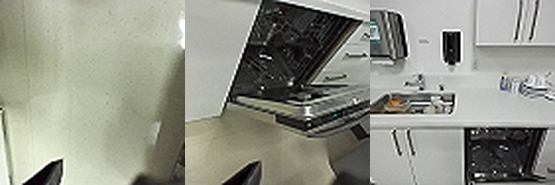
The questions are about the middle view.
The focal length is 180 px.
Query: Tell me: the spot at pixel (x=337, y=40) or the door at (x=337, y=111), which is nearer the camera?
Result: The door at (x=337, y=111).
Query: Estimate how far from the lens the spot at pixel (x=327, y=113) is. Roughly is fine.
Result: About 59 centimetres.
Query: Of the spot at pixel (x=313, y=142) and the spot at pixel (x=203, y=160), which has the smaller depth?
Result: The spot at pixel (x=203, y=160).
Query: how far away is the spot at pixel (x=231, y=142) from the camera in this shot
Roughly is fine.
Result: About 116 centimetres.
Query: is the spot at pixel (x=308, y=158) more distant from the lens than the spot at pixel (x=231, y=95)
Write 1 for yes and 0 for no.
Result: 1
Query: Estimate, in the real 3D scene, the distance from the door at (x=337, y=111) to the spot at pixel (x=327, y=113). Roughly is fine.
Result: About 5 centimetres.
